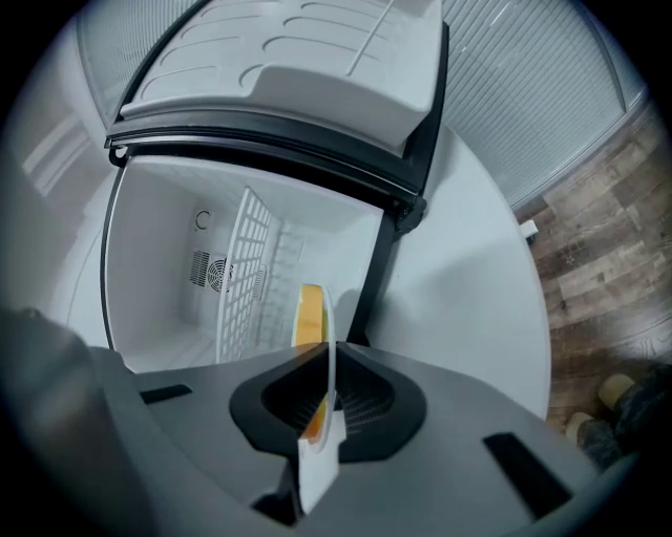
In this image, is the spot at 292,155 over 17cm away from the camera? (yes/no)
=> no
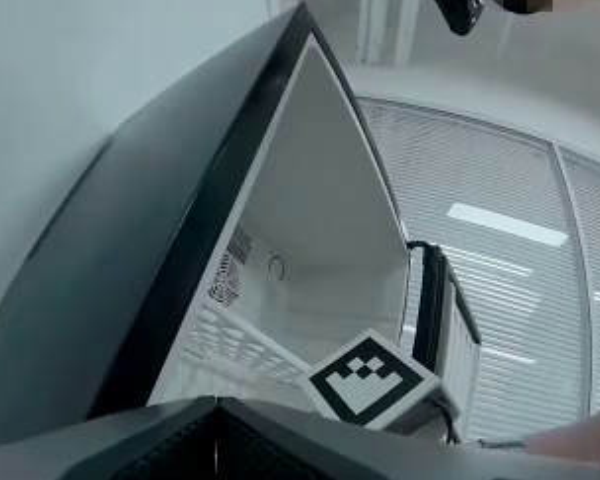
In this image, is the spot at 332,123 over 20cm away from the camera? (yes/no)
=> yes
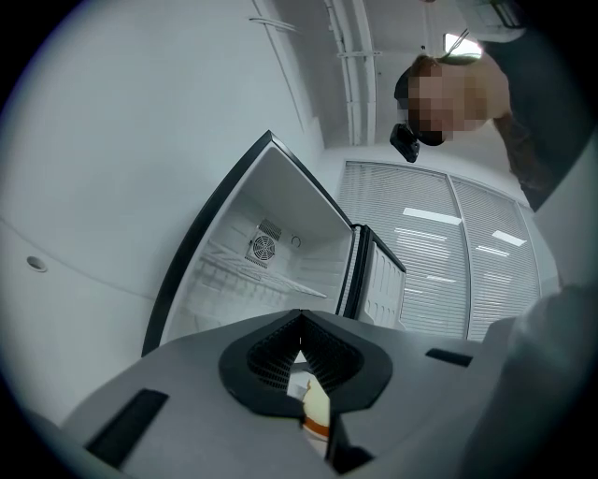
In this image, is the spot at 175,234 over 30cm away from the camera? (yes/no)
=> yes
